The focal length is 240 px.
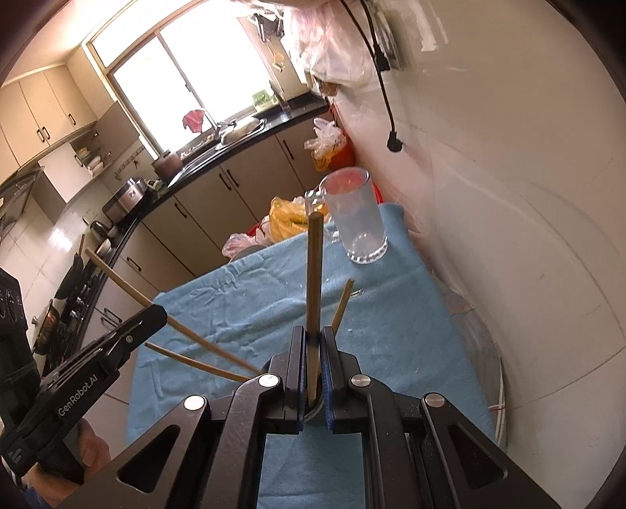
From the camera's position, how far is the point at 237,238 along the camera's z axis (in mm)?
931

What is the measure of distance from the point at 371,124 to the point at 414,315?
0.59 m

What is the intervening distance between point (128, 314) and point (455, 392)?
4.735 ft

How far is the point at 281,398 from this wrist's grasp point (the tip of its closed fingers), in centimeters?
5.7

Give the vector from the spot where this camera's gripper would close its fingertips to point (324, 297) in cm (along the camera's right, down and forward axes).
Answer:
(2.6, 0.8, 27.3)

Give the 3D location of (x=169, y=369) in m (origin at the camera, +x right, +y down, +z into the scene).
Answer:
(-0.302, 0.214, 0.430)

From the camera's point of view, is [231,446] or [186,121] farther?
[186,121]

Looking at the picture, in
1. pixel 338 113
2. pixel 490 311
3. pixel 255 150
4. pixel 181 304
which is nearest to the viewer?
pixel 490 311

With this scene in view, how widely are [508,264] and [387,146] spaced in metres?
0.37

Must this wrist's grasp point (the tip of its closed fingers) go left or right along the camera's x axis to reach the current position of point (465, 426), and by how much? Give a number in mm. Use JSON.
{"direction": "right", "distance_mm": 44}

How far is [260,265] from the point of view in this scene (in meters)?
0.52

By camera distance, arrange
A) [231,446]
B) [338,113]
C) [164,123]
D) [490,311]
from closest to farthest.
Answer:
[231,446], [490,311], [338,113], [164,123]

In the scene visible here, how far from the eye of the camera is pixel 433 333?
292 mm

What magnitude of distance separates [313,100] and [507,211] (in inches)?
56.09

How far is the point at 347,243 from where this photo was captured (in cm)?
41.0

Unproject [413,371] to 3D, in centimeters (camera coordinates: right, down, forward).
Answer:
(13.7, 13.1, 27.3)

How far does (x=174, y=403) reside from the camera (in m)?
0.37

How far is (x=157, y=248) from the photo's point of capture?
1.46 meters

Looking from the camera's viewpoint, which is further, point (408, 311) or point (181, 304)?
point (181, 304)

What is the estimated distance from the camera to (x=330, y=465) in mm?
231

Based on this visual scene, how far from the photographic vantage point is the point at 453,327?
0.931 feet

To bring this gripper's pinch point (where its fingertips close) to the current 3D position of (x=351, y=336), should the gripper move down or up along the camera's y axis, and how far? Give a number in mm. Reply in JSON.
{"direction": "down", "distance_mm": 59}

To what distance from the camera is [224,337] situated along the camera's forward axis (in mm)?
429

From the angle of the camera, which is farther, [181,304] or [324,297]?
[181,304]

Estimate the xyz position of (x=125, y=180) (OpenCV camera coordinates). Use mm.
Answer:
(-1607, -799, 1543)

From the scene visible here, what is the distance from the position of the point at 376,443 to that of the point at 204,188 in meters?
1.51

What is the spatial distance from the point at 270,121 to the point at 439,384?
1.49 m
